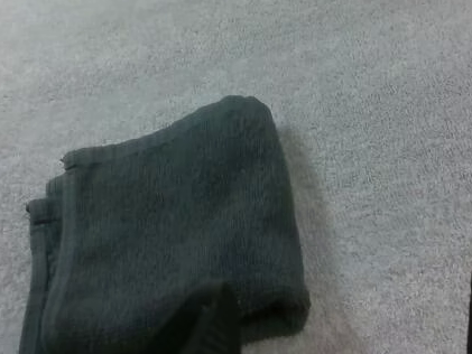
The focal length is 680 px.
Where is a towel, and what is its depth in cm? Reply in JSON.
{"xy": [183, 206], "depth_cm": 36.6}
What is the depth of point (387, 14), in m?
0.498
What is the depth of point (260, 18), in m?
0.514
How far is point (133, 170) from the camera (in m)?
0.389
